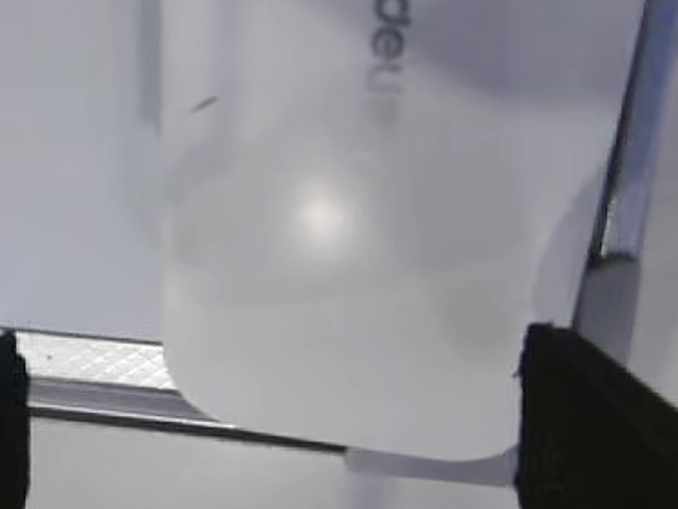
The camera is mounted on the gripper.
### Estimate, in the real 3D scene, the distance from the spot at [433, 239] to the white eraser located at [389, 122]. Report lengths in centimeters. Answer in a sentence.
A straight line from the spot at [433, 239] to the white eraser located at [389, 122] would be 1.9 centimetres long.

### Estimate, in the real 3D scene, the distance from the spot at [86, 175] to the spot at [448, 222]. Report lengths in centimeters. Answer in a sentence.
A straight line from the spot at [86, 175] to the spot at [448, 222] would be 7.7 centimetres long.

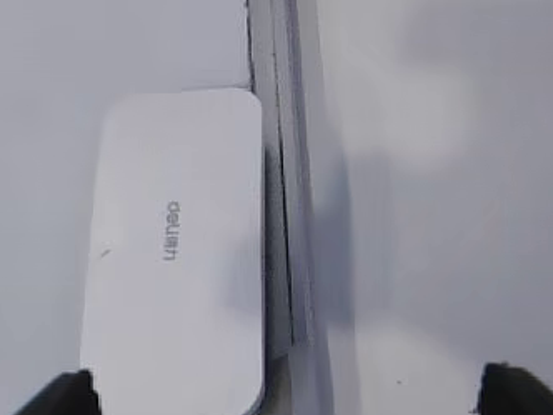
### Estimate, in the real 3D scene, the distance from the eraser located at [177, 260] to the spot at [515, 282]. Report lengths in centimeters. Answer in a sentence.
A straight line from the eraser located at [177, 260] to the spot at [515, 282] would be 13.0 centimetres long.

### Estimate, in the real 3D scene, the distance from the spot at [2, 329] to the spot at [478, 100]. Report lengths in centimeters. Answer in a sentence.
A straight line from the spot at [2, 329] to the spot at [478, 100] would be 21.8 centimetres long.

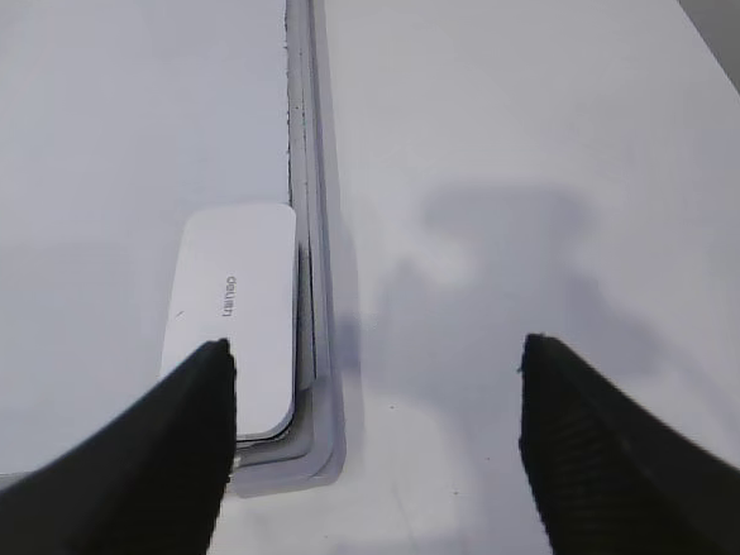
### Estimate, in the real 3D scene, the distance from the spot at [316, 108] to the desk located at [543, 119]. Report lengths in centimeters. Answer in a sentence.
A straight line from the spot at [316, 108] to the desk located at [543, 119] would be 16.2 centimetres long.

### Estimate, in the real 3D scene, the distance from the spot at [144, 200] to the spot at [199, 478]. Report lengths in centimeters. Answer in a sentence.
A straight line from the spot at [144, 200] to the spot at [199, 478] would be 33.1 centimetres long.

